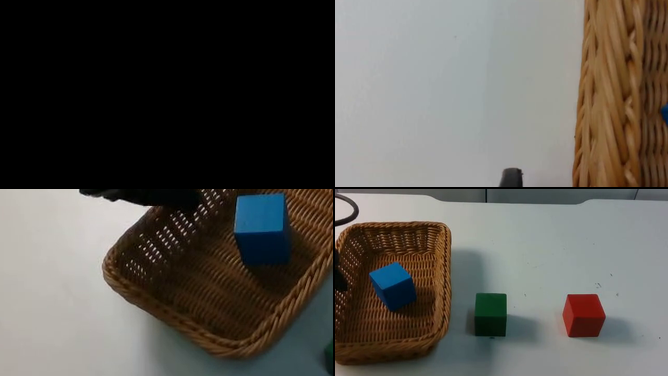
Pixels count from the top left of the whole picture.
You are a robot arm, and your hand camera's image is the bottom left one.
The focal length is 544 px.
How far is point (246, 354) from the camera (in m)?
0.452
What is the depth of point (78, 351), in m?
0.562
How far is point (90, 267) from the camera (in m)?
0.622
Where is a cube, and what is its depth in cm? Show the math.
Pixel: (261, 226)
Edges: (259, 194), (263, 264)
Span in pixels = √((263 − 259)² + (264 − 194)²) = 70 px
Real span ≈ 7.1 cm
Distance = focal length × real span ÷ span in pixels = 544 × 7.1 ÷ 70 = 55.2 cm
